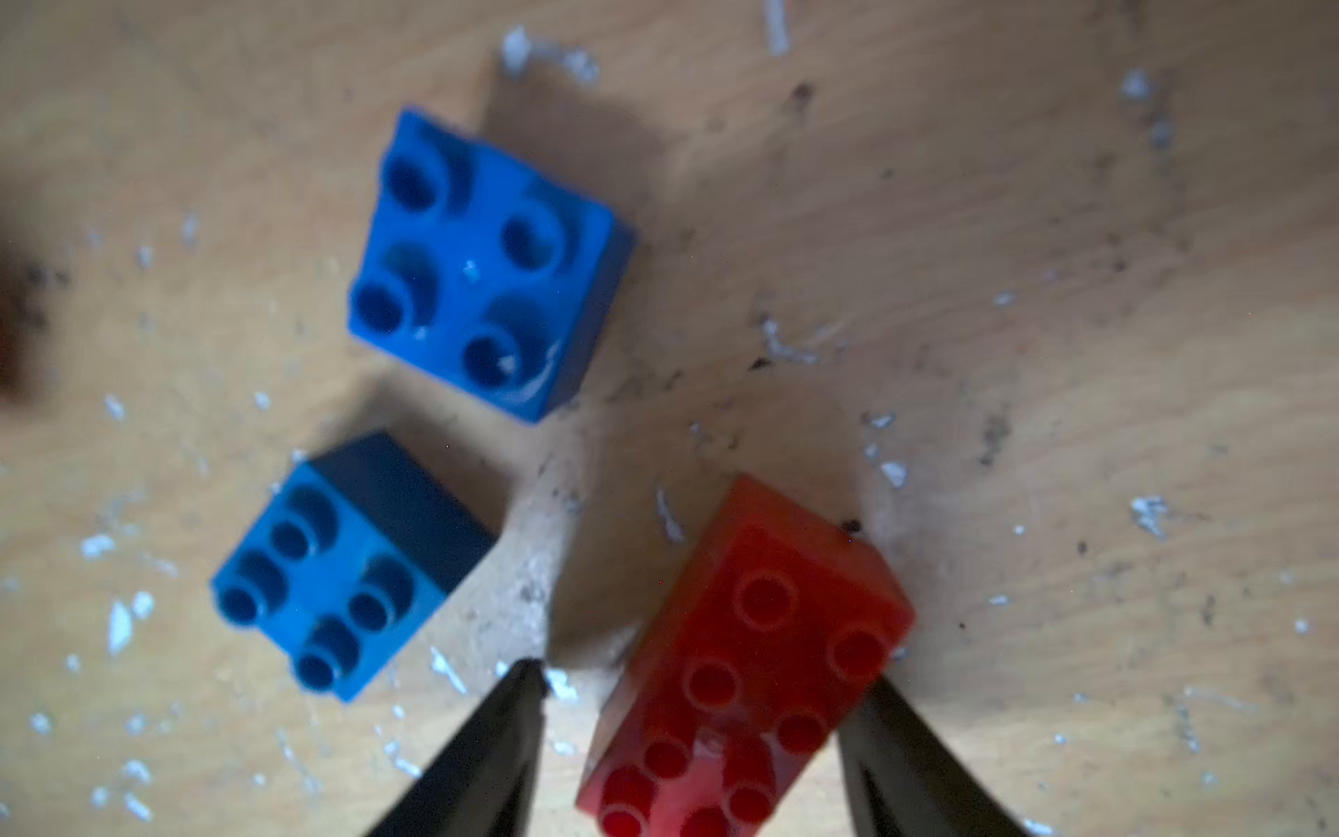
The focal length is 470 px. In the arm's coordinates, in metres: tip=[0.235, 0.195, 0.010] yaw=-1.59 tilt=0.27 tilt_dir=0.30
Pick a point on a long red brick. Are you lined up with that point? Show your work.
Long red brick: pixel (747, 653)
Going straight down, the gripper lands at: (676, 683)
Offset right in the image ≈ 0.013 m
Offset up in the image ≈ 0.021 m
Image right, in the arm's axes = (cos(yaw), sin(yaw)) = (cos(-1.59), sin(-1.59)) = (-0.019, -1.000)
Image up, in the arm's axes = (-sin(yaw), cos(yaw)) = (1.000, -0.019)
Move = offset right * image right + offset up * image up = 0.013 * (-0.019, -1.000) + 0.021 * (1.000, -0.019) = (0.021, -0.013) m
Target = tip + move = (0.235, 0.195) + (0.021, -0.013) = (0.256, 0.182) m
Length of the move = sqrt(0.021^2 + (-0.013)^2) = 0.025 m
Lined up (within 0.02 m)? 0.025 >= 0.02, so no
